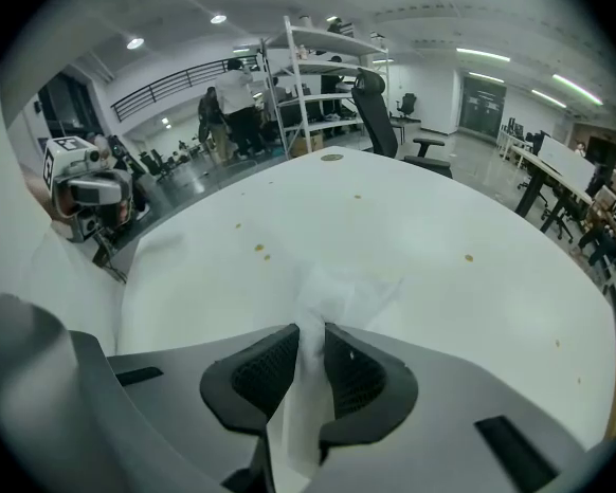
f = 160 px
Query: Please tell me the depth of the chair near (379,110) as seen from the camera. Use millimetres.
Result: 818 millimetres
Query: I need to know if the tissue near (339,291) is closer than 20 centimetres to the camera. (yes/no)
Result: yes
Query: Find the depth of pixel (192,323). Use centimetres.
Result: 13.2 centimetres
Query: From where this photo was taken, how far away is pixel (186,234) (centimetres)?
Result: 24.8 centimetres
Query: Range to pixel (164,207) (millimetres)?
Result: 1891 millimetres
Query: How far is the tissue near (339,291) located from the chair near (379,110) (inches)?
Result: 49.0 inches
